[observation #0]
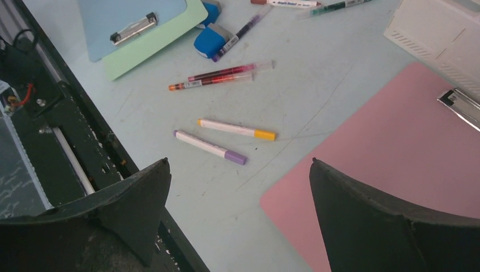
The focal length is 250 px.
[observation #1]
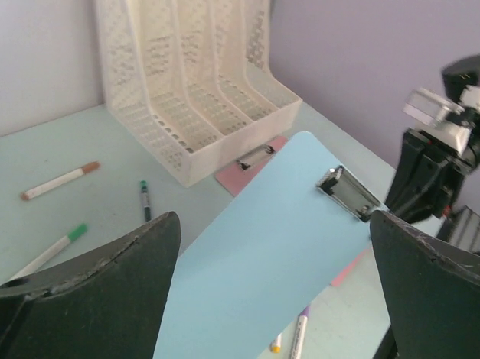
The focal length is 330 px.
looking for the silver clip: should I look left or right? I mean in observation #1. right
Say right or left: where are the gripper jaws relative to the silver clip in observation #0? right
